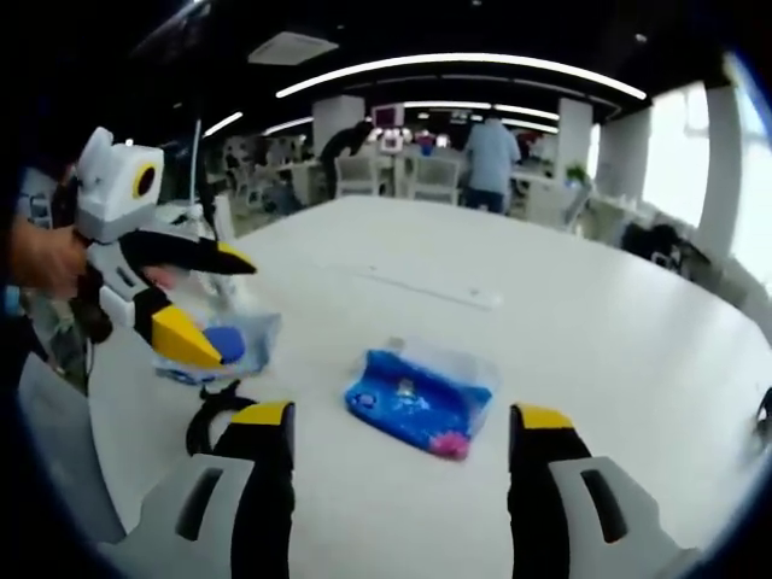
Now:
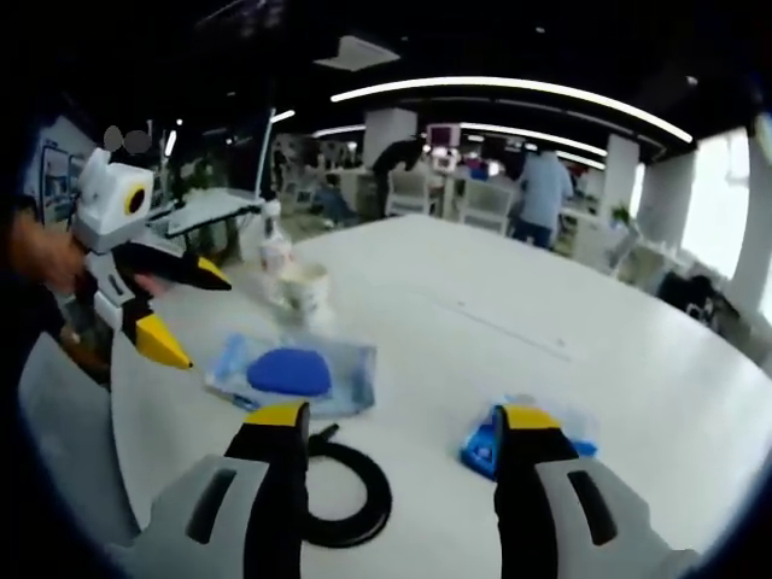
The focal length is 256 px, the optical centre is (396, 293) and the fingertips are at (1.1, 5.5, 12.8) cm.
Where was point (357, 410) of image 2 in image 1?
[259, 369]
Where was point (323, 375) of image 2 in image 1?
[239, 345]
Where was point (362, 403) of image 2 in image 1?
[263, 362]
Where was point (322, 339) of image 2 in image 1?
[243, 317]
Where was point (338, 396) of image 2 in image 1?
[247, 360]
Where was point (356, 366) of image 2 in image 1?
[262, 333]
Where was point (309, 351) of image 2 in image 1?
[229, 327]
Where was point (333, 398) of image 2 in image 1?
[243, 362]
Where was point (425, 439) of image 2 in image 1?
[315, 389]
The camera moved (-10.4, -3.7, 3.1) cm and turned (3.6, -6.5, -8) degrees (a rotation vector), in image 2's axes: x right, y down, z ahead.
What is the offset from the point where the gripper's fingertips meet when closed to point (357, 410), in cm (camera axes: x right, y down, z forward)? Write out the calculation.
Match in image 1: (259, 369)
Lens distortion: too large to triangulate
Depth by eye ≈ 24.3 cm
Right of the camera ≈ -4.1 cm
Down from the camera ≈ 12.2 cm
From the fingertips = (right, down, depth) - fingertips = (-4.1, 12.2, 24.3) - (1.1, 5.5, 12.8) = (-5.2, 6.7, 11.5) cm
Between the fingers? no
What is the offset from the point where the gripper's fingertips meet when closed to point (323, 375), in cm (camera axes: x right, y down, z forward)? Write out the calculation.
Match in image 1: (239, 345)
Lens distortion: too large to triangulate
Depth by eye ≈ 28.1 cm
Right of the camera ≈ -8.5 cm
Down from the camera ≈ 9.7 cm
From the fingertips = (right, down, depth) - fingertips = (-8.5, 9.7, 28.1) - (1.1, 5.5, 12.8) = (-9.6, 4.2, 15.3) cm
Between the fingers? no
